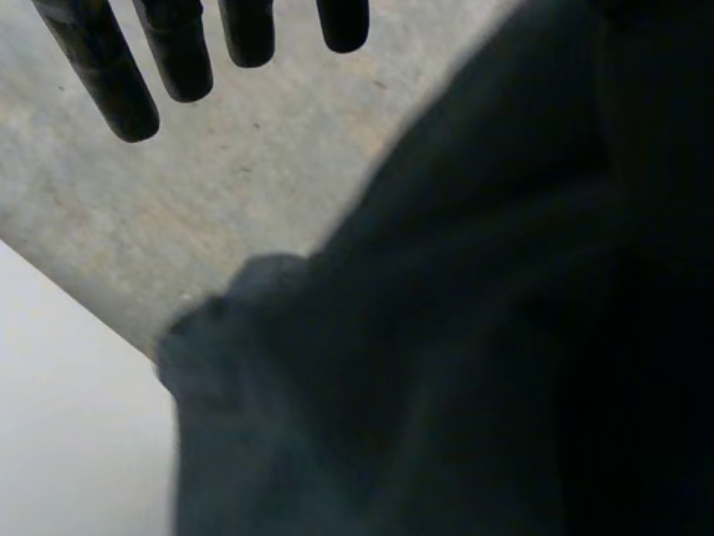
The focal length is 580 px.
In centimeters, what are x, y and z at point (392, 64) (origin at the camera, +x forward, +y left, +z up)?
(46.6, -2.9, 16.5)

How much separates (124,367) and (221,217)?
137mm

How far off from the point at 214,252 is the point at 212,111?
11.2 cm

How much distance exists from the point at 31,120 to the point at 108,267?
12.5 cm

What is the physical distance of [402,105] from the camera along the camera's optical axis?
471 mm

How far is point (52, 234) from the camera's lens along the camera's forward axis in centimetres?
45.2

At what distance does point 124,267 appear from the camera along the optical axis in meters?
0.462

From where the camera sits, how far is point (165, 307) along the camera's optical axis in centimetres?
47.0

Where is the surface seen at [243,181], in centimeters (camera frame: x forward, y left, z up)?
(46.4, 9.1, 6.9)

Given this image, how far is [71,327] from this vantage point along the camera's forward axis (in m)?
0.425

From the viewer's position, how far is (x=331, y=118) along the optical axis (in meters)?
0.466

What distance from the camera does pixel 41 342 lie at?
0.392 metres

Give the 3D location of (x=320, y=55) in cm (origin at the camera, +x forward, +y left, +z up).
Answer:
(45.8, 2.9, 16.9)

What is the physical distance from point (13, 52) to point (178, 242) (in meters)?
0.184

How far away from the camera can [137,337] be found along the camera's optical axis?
0.471m

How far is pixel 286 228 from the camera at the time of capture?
1.553 ft

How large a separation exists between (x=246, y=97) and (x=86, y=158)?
0.133 metres

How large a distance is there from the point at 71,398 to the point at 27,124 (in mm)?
216
